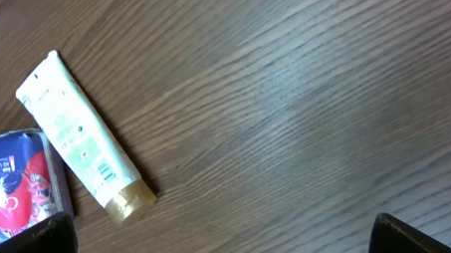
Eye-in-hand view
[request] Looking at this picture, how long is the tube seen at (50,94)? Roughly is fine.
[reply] 8 in.
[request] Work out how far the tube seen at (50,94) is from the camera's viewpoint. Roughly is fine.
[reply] 14 in.
